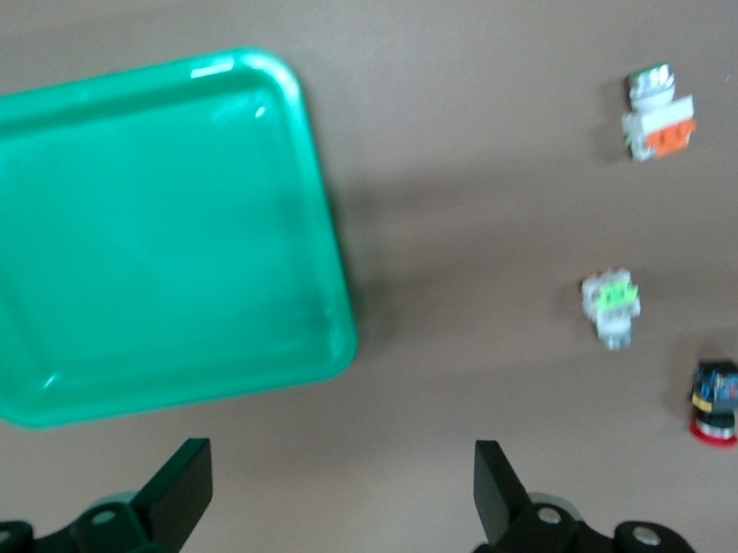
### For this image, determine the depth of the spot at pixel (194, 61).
About 30.2 centimetres.

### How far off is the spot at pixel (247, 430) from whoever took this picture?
About 43.8 centimetres.

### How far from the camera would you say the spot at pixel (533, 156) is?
About 35.6 centimetres.

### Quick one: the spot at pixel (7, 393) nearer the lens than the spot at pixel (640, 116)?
No.

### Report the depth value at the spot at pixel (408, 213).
About 36.9 centimetres.

